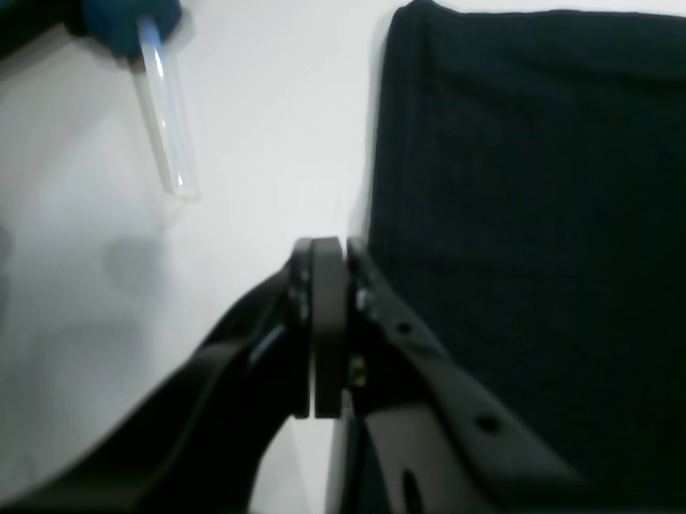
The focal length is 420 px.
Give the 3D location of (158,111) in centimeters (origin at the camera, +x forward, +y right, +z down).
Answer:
(23.9, -10.6, -8.3)

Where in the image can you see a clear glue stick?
[168,116]

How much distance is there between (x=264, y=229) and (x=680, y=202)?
22.3cm

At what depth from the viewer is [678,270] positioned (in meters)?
0.23

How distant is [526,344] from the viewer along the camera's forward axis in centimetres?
22.6

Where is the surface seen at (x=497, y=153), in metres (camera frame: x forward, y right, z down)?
(0.239, 0.085, -0.057)

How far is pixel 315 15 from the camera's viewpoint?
0.25 meters

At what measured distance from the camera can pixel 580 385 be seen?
221 mm

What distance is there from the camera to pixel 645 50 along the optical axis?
0.797ft

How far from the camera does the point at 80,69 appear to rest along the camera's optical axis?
0.831 ft

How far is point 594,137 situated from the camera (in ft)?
0.80

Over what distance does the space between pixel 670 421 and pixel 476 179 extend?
0.510 feet

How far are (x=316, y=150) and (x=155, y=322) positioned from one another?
0.425ft

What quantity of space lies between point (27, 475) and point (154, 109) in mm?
215

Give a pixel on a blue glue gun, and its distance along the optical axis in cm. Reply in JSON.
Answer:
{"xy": [36, 17], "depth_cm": 23.6}

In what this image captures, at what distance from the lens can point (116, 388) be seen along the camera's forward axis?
0.22m
